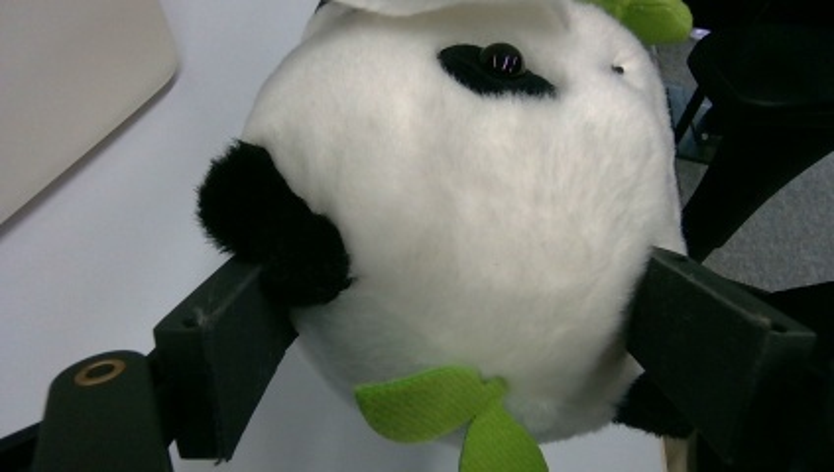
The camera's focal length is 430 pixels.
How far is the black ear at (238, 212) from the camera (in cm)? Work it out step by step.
Physical span ≈ 1.8 cm
Opposite edges: (211, 235), (281, 177)
Apparent span = √((281 − 211)² + (235 − 177)²) = 91 px
Depth = focal length × physical span / apparent span = 430 × 1.8 / 91 = 8.5 cm
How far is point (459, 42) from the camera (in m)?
0.081
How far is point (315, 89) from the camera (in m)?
0.079
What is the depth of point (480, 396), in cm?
8.1
